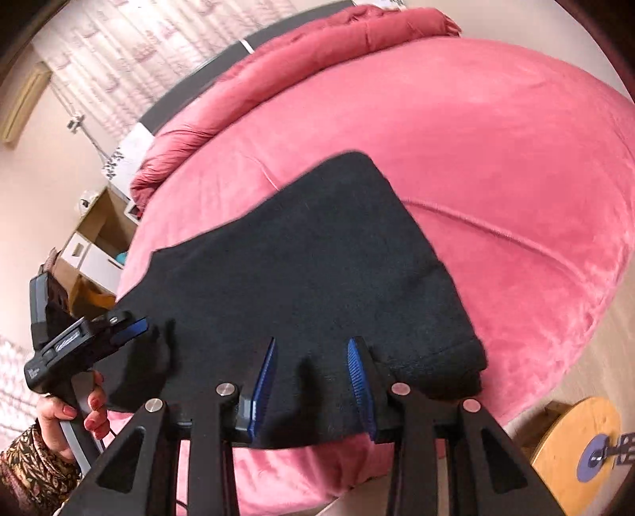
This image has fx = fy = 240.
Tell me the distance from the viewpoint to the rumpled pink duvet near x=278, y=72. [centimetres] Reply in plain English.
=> Relative to the camera, the rumpled pink duvet near x=278, y=72 sits at a depth of 67.5 cm.
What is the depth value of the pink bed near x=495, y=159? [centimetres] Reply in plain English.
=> In camera coordinates, the pink bed near x=495, y=159 has a depth of 17.8 cm.
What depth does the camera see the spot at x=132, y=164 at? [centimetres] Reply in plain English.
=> The camera is separated from the spot at x=132, y=164 by 144.8 cm.
